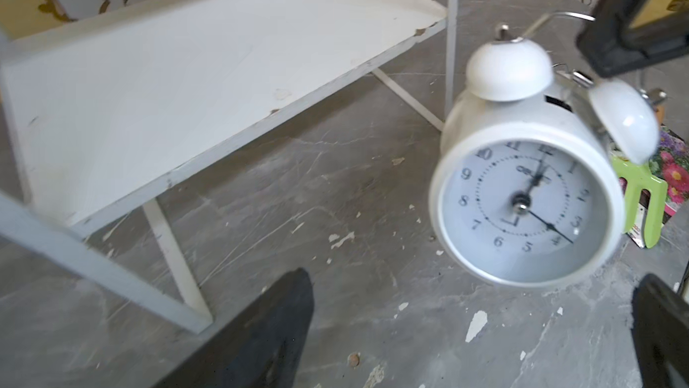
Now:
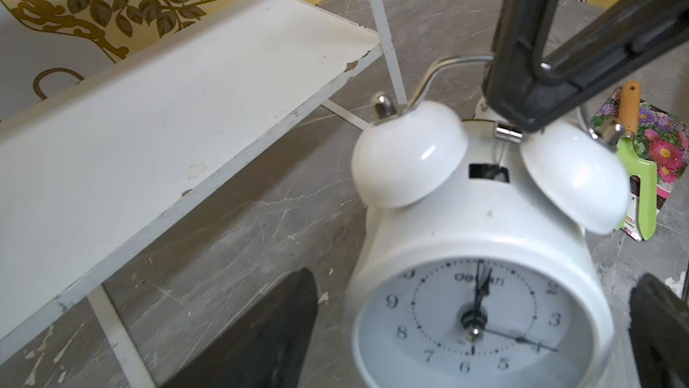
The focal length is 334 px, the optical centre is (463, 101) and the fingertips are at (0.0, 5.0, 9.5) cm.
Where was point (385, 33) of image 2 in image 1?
[453, 8]
